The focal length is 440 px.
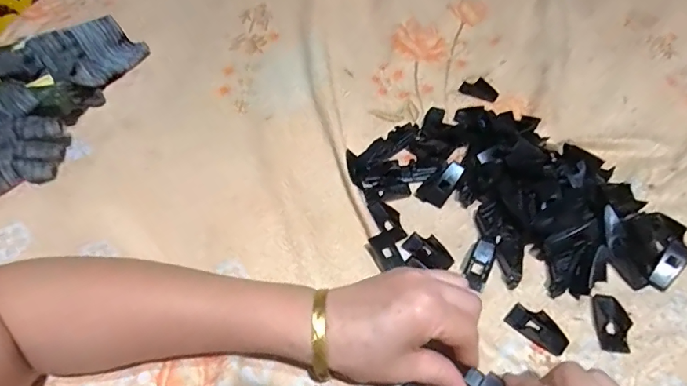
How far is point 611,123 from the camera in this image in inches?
17.61

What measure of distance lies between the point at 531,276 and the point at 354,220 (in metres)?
0.15

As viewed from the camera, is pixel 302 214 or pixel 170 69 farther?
pixel 170 69

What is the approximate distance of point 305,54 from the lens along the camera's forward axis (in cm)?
51.9

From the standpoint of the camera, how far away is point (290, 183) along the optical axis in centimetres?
40.2

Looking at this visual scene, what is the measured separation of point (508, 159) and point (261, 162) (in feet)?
0.74

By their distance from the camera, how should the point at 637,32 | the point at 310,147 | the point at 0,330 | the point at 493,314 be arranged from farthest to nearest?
the point at 637,32
the point at 310,147
the point at 493,314
the point at 0,330

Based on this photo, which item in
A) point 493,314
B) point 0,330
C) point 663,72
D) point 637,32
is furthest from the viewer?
point 637,32

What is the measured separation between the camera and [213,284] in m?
0.29

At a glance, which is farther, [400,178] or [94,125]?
[94,125]

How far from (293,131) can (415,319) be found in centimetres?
25.3

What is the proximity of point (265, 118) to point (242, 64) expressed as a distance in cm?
10.6

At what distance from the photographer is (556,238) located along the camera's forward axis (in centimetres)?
33.4

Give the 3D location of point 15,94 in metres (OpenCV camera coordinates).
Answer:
(-0.302, -0.091, 0.401)

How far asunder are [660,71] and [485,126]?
26.5cm

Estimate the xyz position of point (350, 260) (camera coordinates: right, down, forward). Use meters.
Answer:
(0.006, 0.056, 0.357)

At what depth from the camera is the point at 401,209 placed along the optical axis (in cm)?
38.3

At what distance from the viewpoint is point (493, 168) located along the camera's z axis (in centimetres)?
38.1

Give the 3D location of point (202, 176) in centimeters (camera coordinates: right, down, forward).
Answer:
(-12.9, -1.5, 39.9)

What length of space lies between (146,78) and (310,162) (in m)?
0.24

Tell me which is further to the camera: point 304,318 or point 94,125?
point 94,125

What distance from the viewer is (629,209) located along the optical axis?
349 millimetres

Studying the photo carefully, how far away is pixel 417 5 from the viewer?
1.957 ft
